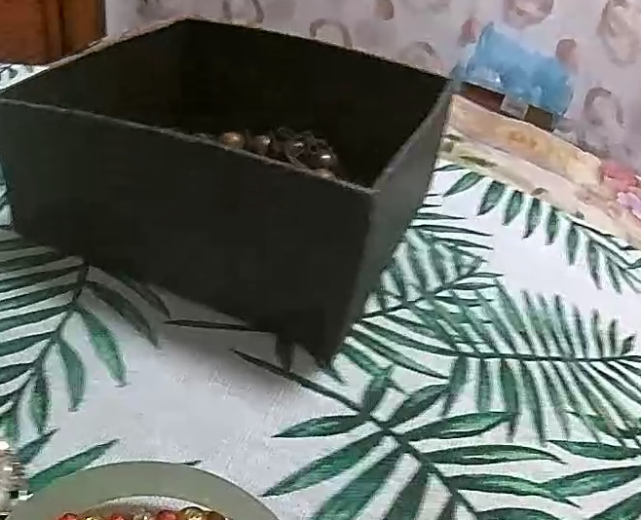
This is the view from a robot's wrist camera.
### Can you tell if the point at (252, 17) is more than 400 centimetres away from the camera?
No

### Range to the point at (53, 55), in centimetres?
Somewhere near 128.1 centimetres.

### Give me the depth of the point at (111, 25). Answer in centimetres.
The depth is 227.6 centimetres.

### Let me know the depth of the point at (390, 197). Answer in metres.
Roughly 0.166 metres from the viewpoint.

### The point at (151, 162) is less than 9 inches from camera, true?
Yes

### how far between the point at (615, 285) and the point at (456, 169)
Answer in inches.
Looks like 3.9 inches.

